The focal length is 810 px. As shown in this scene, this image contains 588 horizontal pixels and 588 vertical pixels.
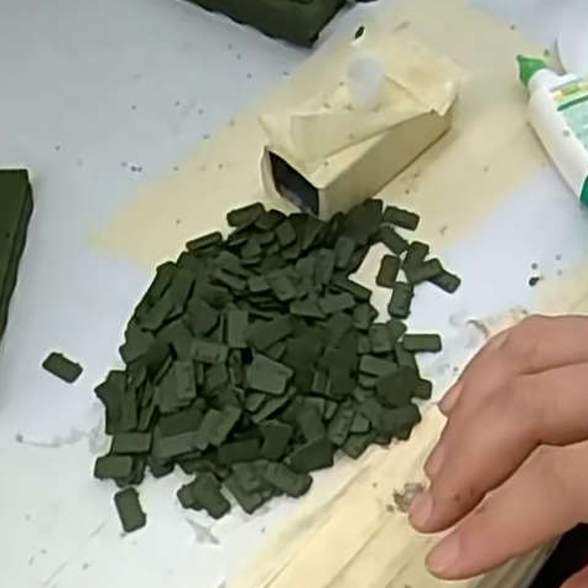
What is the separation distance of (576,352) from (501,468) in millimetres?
38

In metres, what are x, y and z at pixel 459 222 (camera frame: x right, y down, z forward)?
(0.066, -0.028, 0.319)

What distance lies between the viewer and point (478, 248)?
1.020 ft

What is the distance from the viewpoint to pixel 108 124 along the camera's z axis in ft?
1.17

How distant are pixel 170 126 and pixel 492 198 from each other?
0.457 feet

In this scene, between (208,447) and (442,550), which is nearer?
(442,550)

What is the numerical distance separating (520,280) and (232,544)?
142 mm

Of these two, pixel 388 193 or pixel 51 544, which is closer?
pixel 51 544

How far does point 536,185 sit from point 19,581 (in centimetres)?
23.8

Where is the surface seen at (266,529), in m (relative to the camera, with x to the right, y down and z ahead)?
(-0.008, 0.077, 0.264)

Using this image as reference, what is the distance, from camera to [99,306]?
1.011 feet

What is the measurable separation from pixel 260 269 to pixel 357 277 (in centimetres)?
3.7

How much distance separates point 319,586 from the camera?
250 mm

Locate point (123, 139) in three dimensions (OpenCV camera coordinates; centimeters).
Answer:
(-7.1, -6.5, 35.1)

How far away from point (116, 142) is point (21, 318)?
0.09 metres

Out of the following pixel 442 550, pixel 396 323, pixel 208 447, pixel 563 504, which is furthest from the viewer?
pixel 396 323

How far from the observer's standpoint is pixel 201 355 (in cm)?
27.7

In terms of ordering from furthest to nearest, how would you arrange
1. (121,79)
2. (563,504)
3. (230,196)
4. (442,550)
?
(121,79)
(230,196)
(442,550)
(563,504)

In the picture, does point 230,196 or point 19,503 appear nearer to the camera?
point 19,503

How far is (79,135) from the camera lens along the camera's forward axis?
35.2 centimetres

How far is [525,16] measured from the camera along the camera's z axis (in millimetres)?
370

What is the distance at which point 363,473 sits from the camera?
0.884 feet

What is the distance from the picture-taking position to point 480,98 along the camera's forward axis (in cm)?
34.5
